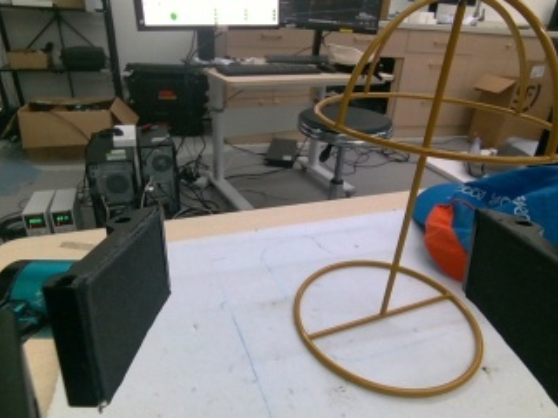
Prompt: What distance is the spot at (525, 183) from the camera at (inches)?
Response: 15.6in

Prompt: What depth would a depth sensor at the camera report for the spot at (473, 87) (inches)?
Response: 116.0in

Prompt: Would you say the spot at (316, 222) is behind the spot at (445, 298), depth-wise, from the camera's view?
Response: yep

